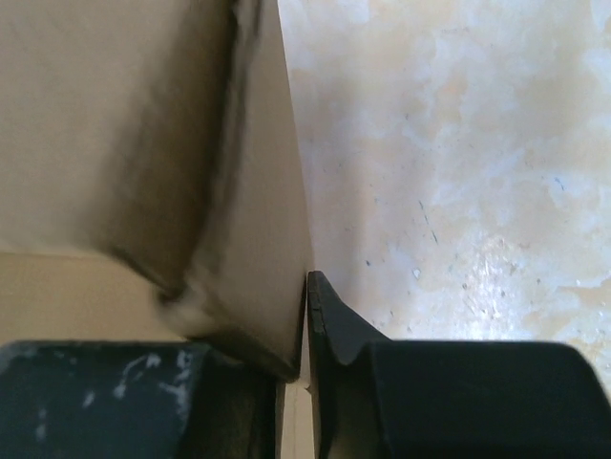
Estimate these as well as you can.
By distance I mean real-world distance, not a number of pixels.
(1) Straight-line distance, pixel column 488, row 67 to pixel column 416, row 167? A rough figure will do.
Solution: 6 centimetres.
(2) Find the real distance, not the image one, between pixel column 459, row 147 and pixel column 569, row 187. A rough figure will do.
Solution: 6 centimetres.
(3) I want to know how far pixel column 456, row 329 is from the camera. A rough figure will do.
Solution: 20 centimetres.
